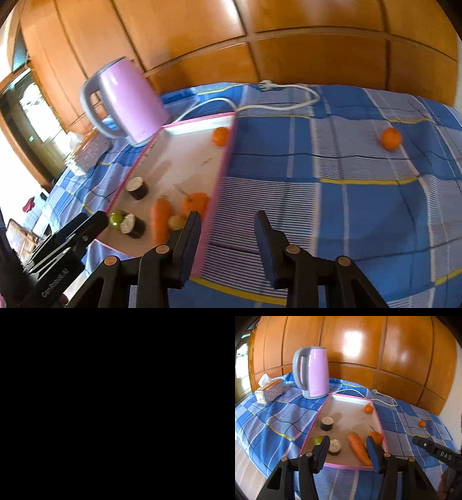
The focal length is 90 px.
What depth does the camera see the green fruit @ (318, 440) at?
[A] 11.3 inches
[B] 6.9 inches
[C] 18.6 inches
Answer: B
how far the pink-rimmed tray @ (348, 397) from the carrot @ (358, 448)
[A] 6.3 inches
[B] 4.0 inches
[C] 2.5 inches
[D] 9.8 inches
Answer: D
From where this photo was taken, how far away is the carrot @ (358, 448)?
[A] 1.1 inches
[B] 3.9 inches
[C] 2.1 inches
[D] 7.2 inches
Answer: D
